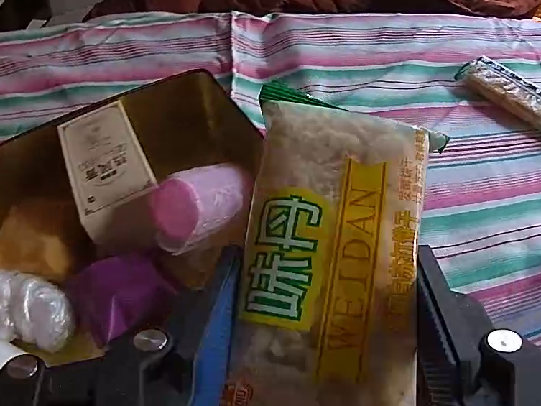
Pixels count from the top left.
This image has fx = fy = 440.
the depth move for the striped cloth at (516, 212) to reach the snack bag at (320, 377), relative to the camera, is closer
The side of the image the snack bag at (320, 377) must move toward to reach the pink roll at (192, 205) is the left.
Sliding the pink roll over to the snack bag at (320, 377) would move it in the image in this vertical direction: down.
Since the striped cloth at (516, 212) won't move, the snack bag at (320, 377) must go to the right in the image to meet it.
